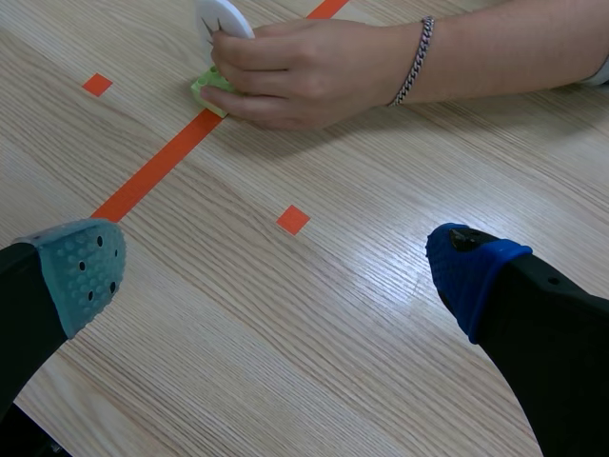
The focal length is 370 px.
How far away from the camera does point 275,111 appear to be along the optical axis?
11.58 inches

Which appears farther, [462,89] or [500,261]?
[462,89]

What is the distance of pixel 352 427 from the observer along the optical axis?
246 mm

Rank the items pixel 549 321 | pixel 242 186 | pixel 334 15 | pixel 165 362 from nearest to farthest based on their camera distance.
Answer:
1. pixel 549 321
2. pixel 165 362
3. pixel 242 186
4. pixel 334 15

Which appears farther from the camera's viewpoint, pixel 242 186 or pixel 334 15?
pixel 334 15

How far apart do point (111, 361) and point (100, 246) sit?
185mm

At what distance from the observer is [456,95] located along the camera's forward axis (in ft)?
1.049

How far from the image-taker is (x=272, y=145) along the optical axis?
324 mm

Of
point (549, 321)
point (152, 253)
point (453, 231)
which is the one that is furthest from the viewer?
point (152, 253)

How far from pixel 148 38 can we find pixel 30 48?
0.104 metres

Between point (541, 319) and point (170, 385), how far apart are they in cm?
23.8

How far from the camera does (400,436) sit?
247 millimetres

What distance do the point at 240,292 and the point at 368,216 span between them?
119mm

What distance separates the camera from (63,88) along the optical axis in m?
0.324

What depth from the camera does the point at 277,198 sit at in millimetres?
305

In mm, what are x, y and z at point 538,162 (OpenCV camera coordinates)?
(213, -60, 345)

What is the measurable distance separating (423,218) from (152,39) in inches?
12.03

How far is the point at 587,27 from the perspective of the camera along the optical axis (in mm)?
296

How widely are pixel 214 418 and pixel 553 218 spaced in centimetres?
31.7

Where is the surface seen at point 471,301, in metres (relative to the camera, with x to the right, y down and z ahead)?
(0.041, 0.019, 0.095)

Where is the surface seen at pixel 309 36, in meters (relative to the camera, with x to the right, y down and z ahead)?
(-0.001, -0.137, 0.267)

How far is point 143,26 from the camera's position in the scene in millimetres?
361

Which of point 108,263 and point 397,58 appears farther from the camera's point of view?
point 397,58
